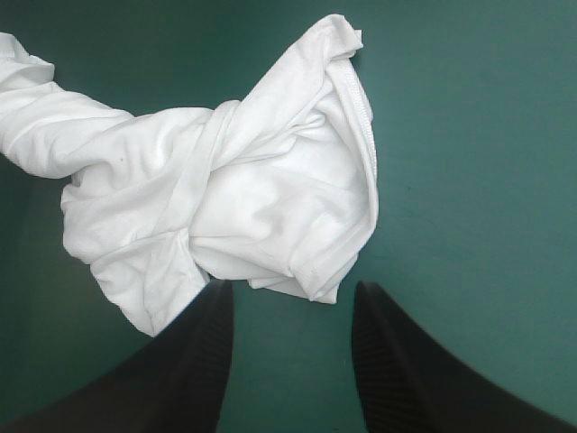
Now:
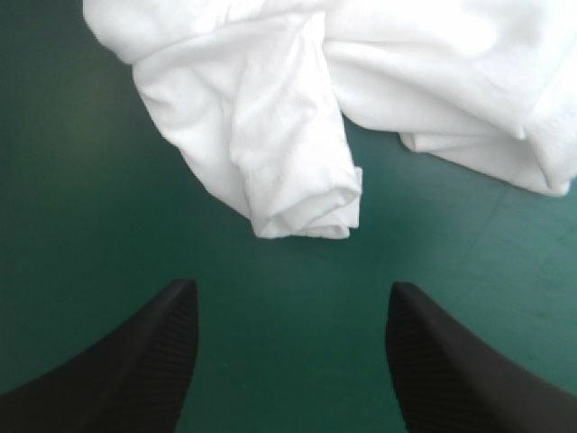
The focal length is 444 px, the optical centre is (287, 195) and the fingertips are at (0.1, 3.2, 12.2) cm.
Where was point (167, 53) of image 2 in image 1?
[106, 257]
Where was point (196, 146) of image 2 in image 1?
[128, 303]
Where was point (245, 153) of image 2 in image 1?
[151, 304]
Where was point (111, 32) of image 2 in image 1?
[77, 250]
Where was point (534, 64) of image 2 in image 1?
[282, 242]
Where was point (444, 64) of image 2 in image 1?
[245, 246]
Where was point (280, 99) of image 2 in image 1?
[167, 273]
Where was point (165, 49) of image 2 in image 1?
[105, 255]
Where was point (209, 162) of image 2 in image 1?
[135, 311]
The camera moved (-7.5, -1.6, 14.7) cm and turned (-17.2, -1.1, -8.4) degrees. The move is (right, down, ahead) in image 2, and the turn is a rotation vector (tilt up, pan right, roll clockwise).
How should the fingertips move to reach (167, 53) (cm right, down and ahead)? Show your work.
In image 1: (106, 257)
Lens distortion: small
Without the rotation = (106, 257) rotated by (17.2, 1.1, 8.4) degrees = (116, 96)
Disparity in x = 116 − 167 = -51 px
Pixels from centre = 116 − 287 = -171 px
Depth = (focal length × move right − pixels from centre × move ahead) ÷ disparity = (444 × (-7.5) − (-171) × 14.7) ÷ (-51) = (-3330 − (-2513.7)) ÷ (-51) = -816.3 ÷ (-51) = 16.0 cm
Right of the camera = (x − centre x) × depth ÷ focal length = (167 − 287) × 16.0 ÷ 444 = -4.3 cm
Down from the camera = (y − centre y) × depth ÷ focal length = (53 − 195) × 16.0 ÷ 444 = -5.1 cm
Offset = (right, down, depth) − fingertips = (-4.3, -5.1, 16.0) − (0.1, 3.2, 12.2) = (-4.4, -8.3, 3.8) cm
Between the fingers? no
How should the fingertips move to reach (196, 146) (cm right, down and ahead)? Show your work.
In image 1: (128, 303)
Lens distortion: small
Without the rotation = (128, 303) rotated by (17.2, 1.1, 8.4) degrees = (136, 145)
Disparity in x = 136 − 196 = -60 px
Pixels from centre = 136 − 287 = -151 px
Depth = (focal length × move right − pixels from centre × move ahead) ÷ disparity = (444 × (-7.5) − (-151) × 14.7) ÷ (-60) = (-3330 − (-2219.7)) ÷ (-60) = -1110.3 ÷ (-60) = 18.5 cm
Right of the camera = (x − centre x) × depth ÷ focal length = (196 − 287) × 18.5 ÷ 444 = -3.8 cm
Down from the camera = (y − centre y) × depth ÷ focal length = (146 − 195) × 18.5 ÷ 444 = -2.0 cm
Offset = (right, down, depth) − fingertips = (-3.8, -2.0, 18.5) − (0.1, 3.2, 12.2) = (-3.9, -5.2, 6.3) cm
Between the fingers? no
